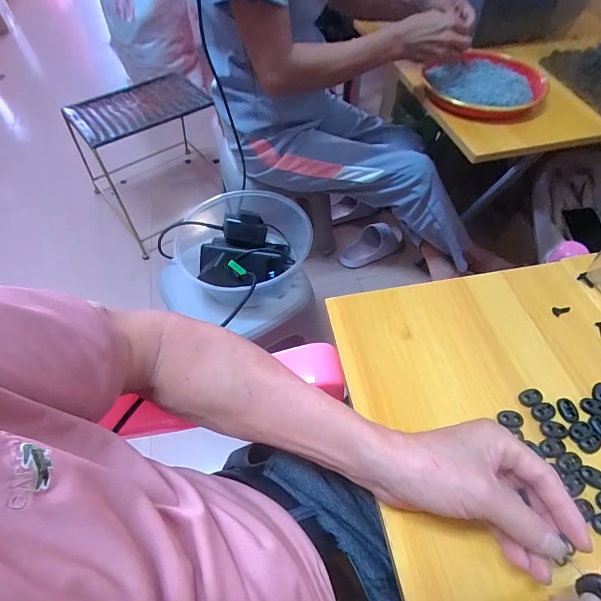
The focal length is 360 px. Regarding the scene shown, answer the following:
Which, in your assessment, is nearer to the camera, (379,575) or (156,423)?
(379,575)

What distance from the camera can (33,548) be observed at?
0.17 meters

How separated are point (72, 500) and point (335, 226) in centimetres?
112.0

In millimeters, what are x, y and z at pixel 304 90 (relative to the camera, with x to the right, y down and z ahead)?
(7, -397, 680)

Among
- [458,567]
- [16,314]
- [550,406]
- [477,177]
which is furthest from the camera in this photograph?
[477,177]

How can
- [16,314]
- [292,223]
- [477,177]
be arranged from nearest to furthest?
[16,314] < [292,223] < [477,177]

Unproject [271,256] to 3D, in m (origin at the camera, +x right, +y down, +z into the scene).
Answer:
(-0.053, -0.081, 0.657)

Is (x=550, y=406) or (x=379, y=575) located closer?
(x=379, y=575)

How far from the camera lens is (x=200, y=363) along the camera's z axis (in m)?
0.31

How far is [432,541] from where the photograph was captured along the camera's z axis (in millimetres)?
284

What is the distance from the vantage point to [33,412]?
0.21 meters

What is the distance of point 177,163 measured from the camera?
148.9 cm

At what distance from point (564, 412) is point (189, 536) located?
13.24 inches

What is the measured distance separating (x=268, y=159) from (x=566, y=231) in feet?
2.68

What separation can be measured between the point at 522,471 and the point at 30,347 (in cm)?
33.9

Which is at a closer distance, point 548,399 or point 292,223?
point 548,399

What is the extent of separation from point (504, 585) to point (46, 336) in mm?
369

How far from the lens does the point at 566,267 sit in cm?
42.5

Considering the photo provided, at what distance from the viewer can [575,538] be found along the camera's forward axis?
23.5cm

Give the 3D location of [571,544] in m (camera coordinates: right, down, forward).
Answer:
(0.177, 0.159, 0.235)

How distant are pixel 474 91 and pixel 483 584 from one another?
0.74 m

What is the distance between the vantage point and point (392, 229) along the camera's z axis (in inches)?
43.24

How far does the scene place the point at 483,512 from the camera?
0.781 feet
